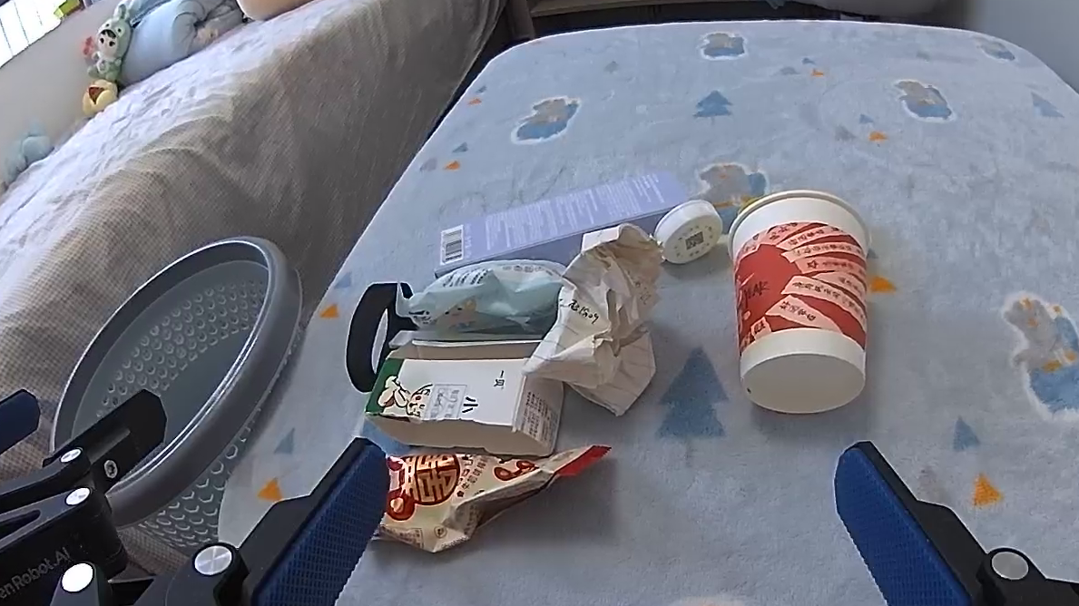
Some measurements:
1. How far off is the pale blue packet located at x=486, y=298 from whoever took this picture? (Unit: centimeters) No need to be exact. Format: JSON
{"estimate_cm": 26}
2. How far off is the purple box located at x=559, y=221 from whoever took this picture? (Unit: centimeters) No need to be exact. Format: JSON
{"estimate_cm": 32}
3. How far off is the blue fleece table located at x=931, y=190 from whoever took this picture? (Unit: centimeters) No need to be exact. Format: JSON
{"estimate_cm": 34}
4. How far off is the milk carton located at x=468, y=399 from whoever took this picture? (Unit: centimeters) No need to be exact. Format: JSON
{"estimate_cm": 24}
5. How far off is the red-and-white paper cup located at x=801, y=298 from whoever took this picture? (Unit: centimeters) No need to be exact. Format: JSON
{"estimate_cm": 22}
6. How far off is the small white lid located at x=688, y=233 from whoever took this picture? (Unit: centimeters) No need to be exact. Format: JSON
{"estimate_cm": 30}
